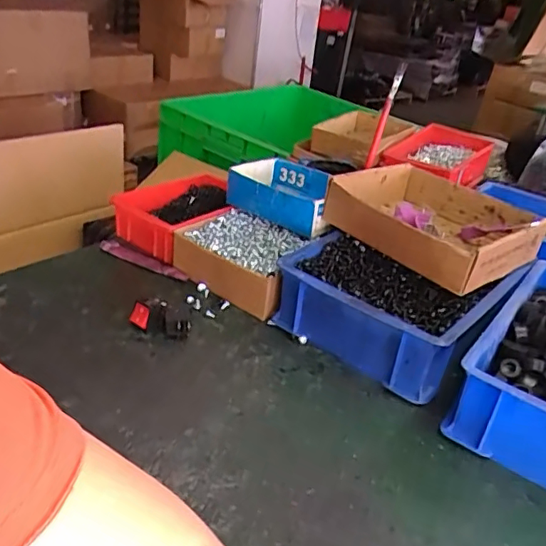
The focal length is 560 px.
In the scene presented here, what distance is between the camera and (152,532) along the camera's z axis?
0.750 ft

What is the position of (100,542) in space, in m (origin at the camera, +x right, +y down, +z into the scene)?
(-0.068, 0.105, 0.218)

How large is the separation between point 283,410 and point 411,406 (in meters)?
0.130

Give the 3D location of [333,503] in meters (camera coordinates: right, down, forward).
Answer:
(0.048, 0.182, 0.442)

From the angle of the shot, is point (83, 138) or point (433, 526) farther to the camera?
point (83, 138)

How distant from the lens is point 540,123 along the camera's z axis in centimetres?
255.7

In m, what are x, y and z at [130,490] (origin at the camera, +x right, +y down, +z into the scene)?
(-0.061, 0.093, 0.239)

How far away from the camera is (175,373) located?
0.556 metres

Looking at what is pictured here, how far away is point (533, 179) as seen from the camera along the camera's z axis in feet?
3.296

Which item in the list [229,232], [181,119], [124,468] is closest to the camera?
[124,468]

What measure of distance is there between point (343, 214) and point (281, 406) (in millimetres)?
251

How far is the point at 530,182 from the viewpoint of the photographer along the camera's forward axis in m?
1.014

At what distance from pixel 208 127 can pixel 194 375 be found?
0.820m

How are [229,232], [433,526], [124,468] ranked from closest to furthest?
[124,468]
[433,526]
[229,232]

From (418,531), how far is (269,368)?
0.703 feet

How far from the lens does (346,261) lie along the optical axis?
0.653 metres

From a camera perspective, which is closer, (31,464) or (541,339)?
(31,464)

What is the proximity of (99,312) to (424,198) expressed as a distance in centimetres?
43.8

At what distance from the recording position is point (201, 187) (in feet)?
2.892

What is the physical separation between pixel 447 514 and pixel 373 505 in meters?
0.058

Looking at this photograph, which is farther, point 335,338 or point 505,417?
point 335,338

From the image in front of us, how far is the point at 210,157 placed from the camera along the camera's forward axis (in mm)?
1263

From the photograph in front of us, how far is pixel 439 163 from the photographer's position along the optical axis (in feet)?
3.239
